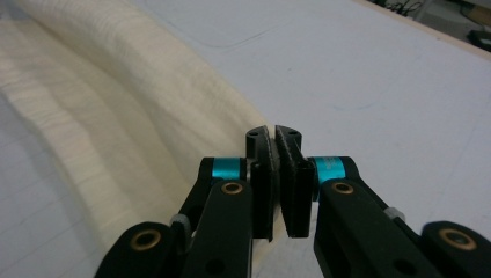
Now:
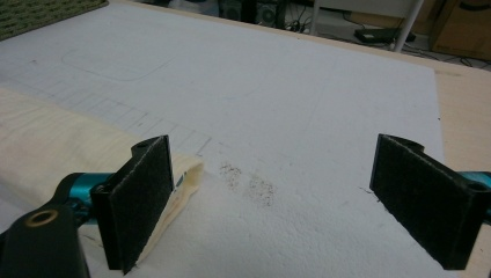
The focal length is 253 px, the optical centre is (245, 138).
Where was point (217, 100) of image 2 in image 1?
[319, 105]
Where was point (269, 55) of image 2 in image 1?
[395, 54]
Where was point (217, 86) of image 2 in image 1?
[321, 83]
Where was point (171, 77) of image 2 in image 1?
[265, 54]
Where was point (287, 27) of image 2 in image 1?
[386, 9]
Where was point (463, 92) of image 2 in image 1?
out of view
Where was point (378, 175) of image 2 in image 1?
on the gripper
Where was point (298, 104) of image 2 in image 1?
[433, 145]
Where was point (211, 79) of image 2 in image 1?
[314, 71]
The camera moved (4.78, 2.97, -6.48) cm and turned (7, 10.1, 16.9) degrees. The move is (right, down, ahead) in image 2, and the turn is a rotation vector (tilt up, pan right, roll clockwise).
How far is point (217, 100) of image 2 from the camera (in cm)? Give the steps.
Match in image 1: (319, 105)
Lens distortion: small
Corrected for the turn = (319, 105) rotated by (-7, -10.1, -16.9) degrees = (265, 123)
Disparity in x = 265 - 217 = 48 px
Pixels from centre = 265 - 245 = 20 px
Depth = (focal length * move right - pixels from centre * move ahead) / disparity = (253 * 4.78 - 20 * (-6.48)) / 48 = (1209.34 - (-129.6)) / 48 = 1338.94 / 48 = 27.9 cm
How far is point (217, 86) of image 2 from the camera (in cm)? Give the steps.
Match in image 1: (321, 83)
Lens distortion: small
Corrected for the turn = (321, 83) rotated by (-7, -10.1, -16.9) degrees = (260, 103)
Disparity in x = 260 - 217 = 43 px
Pixels from centre = 260 - 245 = 15 px
Depth = (focal length * move right - pixels from centre * move ahead) / disparity = (253 * 4.78 - 15 * (-6.48)) / 43 = (1209.34 - (-97.2)) / 43 = 1306.54 / 43 = 30.4 cm
